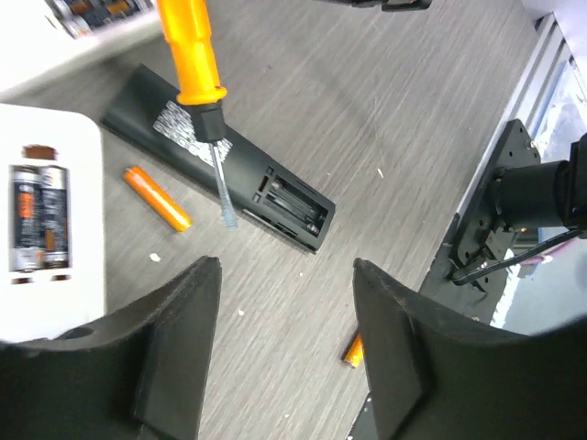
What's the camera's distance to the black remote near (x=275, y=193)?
The camera is 9.1 inches from the black remote near (x=275, y=193).
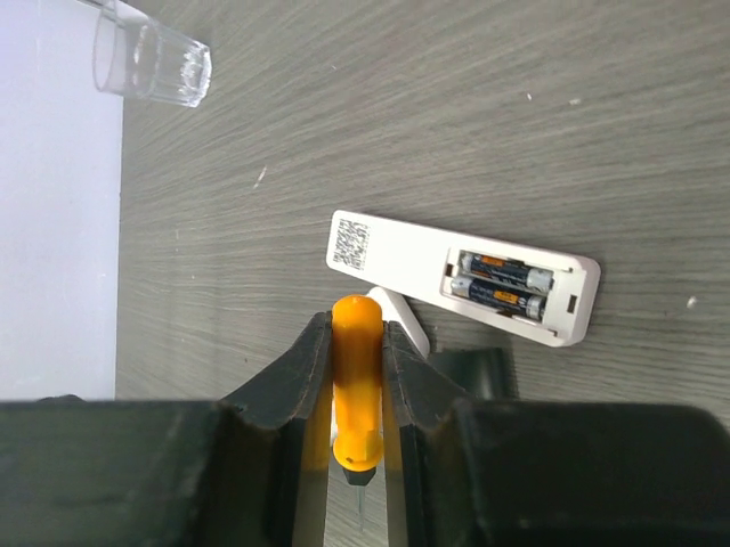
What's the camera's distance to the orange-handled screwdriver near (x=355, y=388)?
The camera is 5.4 inches from the orange-handled screwdriver near (x=355, y=388).
